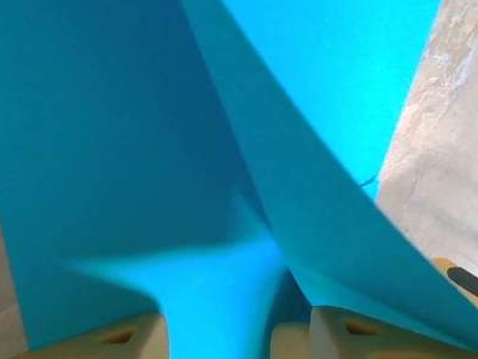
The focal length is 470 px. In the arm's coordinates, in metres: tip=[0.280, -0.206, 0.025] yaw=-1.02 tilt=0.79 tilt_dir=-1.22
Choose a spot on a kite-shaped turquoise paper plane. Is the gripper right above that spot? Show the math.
Kite-shaped turquoise paper plane: at (193, 44)
Going straight down, the gripper lands at: (201, 299)
Error right in the picture ≈ 0.001 m
Error up in the picture ≈ 0.057 m
Picture right, in the arm's axes = (cos(yaw), sin(yaw)) = (cos(-1.02), sin(-1.02)) = (0.523, -0.852)
Picture up, in the arm's axes = (-sin(yaw), cos(yaw)) = (0.852, 0.523)
Move = error right × picture right + error up × picture up = 0.001 × (0.523, -0.852) + 0.057 × (0.852, 0.523) = (0.049, 0.029) m
New position = tip + move = (0.280, -0.206) + (0.049, 0.029) = (0.329, -0.177) m
Length of the move = √(0.049² + 0.029²) = 0.057 m
Lined up (within 0.02 m)? 0.057 ≥ 0.02, so no
